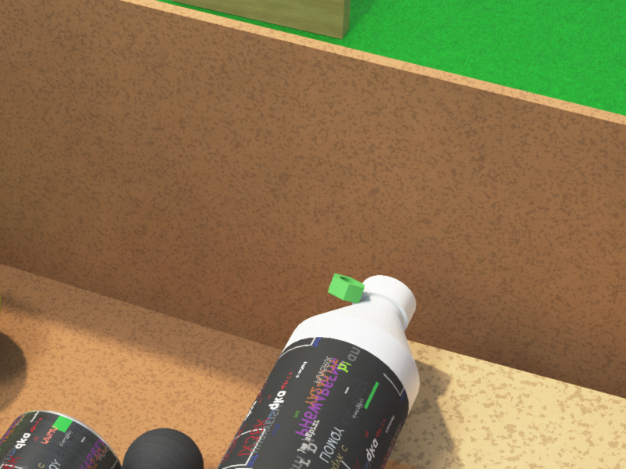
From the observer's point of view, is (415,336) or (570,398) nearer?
(570,398)

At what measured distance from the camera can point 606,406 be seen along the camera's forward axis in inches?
28.13

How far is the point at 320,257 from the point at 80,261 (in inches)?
6.49

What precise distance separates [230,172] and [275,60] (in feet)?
0.273

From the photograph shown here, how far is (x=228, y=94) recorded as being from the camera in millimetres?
733

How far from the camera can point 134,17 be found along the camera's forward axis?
2.378ft

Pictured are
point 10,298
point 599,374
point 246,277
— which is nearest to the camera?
point 599,374

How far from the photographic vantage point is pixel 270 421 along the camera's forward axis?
619mm

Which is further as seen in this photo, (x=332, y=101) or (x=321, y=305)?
(x=321, y=305)

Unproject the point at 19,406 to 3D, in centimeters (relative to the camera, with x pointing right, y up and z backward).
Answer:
(-16.6, -9.7, -79.9)

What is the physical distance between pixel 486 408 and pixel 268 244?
0.523ft

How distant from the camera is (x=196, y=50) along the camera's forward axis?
0.723m

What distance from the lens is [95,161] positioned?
800 mm

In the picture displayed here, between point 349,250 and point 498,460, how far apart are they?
0.149 m

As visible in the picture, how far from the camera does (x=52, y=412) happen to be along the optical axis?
2.329ft

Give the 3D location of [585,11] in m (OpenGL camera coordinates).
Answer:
(0.501, 0.411, -2.599)

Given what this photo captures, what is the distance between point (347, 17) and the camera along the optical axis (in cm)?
248.8

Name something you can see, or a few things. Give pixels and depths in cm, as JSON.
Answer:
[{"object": "nut", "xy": [346, 288], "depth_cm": 68.9}]
